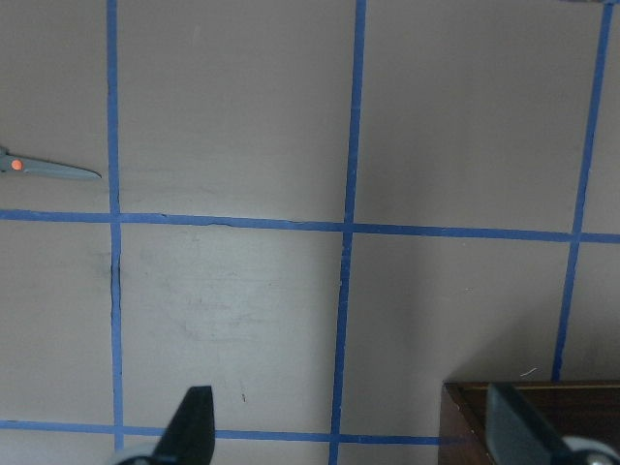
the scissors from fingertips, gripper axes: left by 31 centimeters / up by 10 centimeters / forward by 30 centimeters
